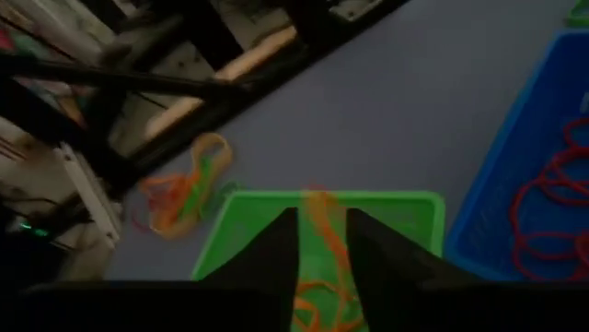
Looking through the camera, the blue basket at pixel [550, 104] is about one hundred seventy-six millimetres away.
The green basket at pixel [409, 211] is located seventy-one millimetres from the end effector's fingertips.
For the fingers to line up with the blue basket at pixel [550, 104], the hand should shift one hundred forty millimetres right.
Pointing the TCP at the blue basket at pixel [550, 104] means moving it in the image up.
